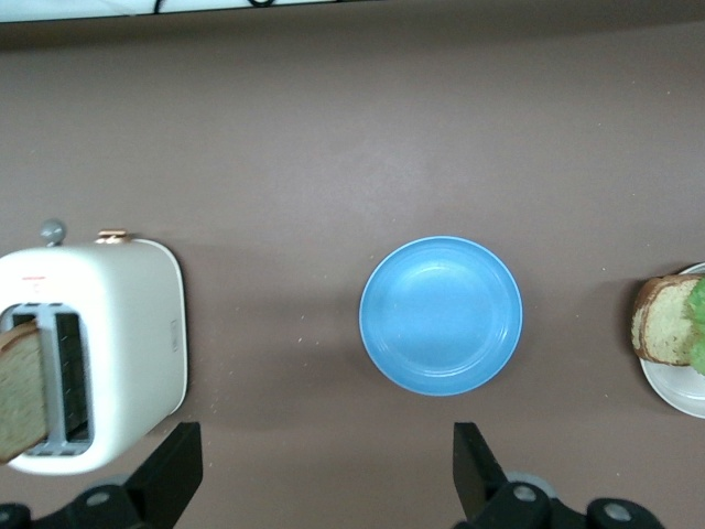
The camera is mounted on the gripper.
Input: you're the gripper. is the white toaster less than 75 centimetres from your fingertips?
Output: Yes.
